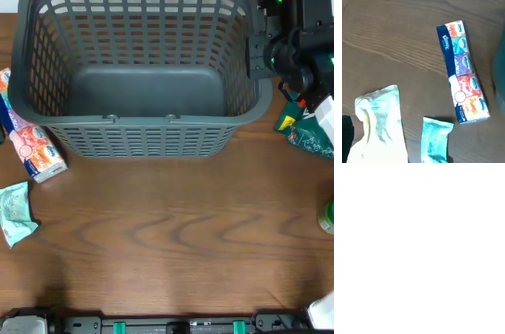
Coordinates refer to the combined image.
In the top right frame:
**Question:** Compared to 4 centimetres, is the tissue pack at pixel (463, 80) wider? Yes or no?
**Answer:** yes

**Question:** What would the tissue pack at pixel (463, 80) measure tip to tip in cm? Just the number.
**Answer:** 27.0

